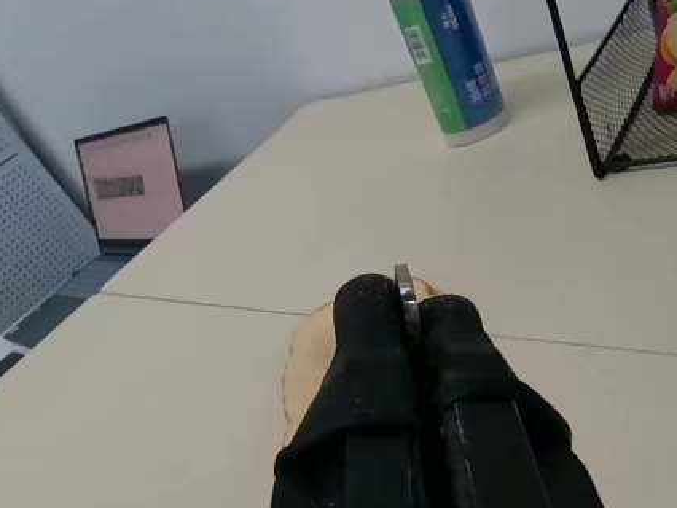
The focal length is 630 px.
1. In the actual world, the surface at (118, 188) is how far from the surface at (169, 319)?
[A] 167.1 centimetres [B] 69.3 centimetres [C] 259.4 centimetres [D] 107.6 centimetres
B
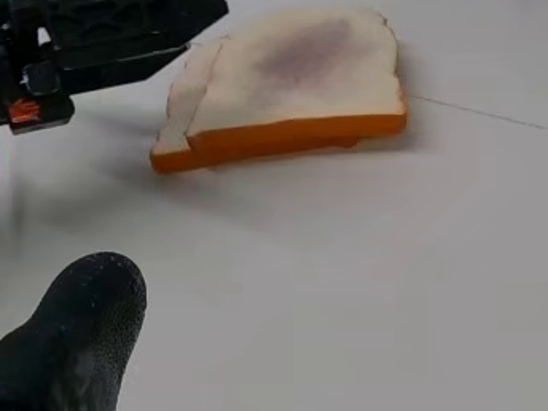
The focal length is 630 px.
2. In the actual world, the surface at (362, 362) is how far from the surface at (231, 169)?
[A] 8.6 centimetres [B] 5.0 centimetres [C] 25.3 centimetres [D] 14.8 centimetres
D
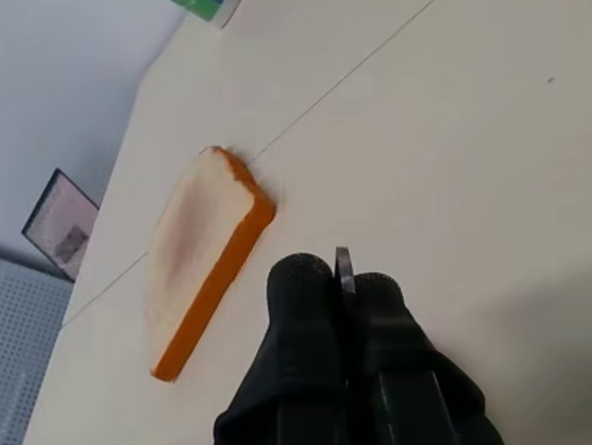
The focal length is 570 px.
3. In the actual world, the surface at (461, 255) is how far from the surface at (322, 265)?
[A] 4.9 centimetres [B] 10.1 centimetres [C] 7.1 centimetres
C
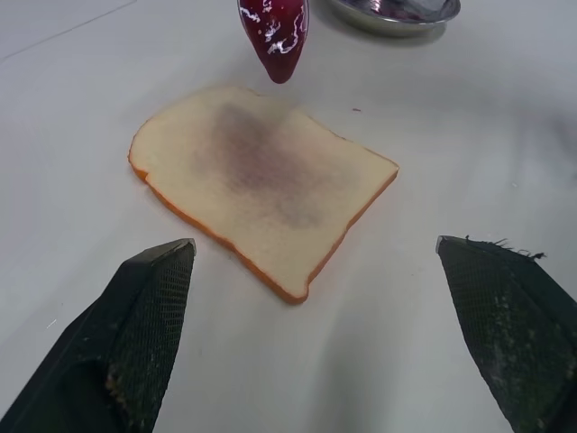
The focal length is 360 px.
4. In the actual world, the surface at (230, 197) is how far from the surface at (249, 300)?
[A] 5.5 centimetres [B] 8.4 centimetres
A
